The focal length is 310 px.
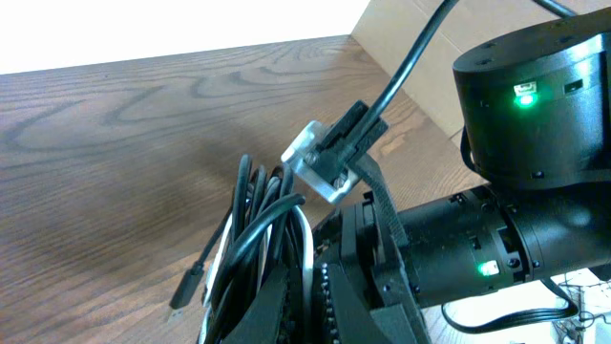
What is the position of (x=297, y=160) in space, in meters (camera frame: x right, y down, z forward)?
(-0.005, -0.006, 0.157)

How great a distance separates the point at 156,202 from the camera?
378mm

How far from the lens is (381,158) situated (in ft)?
2.07

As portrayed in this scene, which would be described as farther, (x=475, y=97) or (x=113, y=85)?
(x=113, y=85)

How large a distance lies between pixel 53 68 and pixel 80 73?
0.03 meters

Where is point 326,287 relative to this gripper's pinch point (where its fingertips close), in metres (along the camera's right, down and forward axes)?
(0.006, -0.004, -0.014)

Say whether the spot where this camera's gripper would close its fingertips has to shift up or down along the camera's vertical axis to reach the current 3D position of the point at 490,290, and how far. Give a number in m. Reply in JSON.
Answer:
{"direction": "down", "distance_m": 0.027}

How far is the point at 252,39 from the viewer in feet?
2.08

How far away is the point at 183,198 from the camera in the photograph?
39.6 cm

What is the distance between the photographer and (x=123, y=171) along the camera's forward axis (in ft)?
1.25

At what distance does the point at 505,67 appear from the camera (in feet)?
0.37

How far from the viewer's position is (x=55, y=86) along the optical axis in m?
0.40

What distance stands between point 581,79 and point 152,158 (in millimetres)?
424

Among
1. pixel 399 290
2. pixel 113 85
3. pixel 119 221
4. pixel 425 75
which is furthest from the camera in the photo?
pixel 425 75

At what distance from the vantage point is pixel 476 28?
68.0 cm

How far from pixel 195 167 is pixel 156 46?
224mm

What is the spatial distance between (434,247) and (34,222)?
0.38 m

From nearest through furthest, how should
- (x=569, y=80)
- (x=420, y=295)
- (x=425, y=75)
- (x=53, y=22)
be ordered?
(x=569, y=80), (x=420, y=295), (x=53, y=22), (x=425, y=75)

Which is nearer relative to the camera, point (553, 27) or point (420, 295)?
point (553, 27)

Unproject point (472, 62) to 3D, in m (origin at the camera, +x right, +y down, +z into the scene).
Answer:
(0.069, -0.046, 0.129)

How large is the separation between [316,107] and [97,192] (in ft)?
1.33

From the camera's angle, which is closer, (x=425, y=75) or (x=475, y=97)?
(x=475, y=97)

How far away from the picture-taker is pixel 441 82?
77.2 cm

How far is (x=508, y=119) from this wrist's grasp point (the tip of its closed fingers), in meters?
0.10

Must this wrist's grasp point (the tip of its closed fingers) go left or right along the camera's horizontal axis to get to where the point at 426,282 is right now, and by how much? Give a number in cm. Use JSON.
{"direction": "right", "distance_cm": 6.1}

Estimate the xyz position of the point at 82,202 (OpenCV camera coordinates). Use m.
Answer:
(-0.250, 0.033, 0.340)

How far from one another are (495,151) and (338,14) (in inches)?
29.22
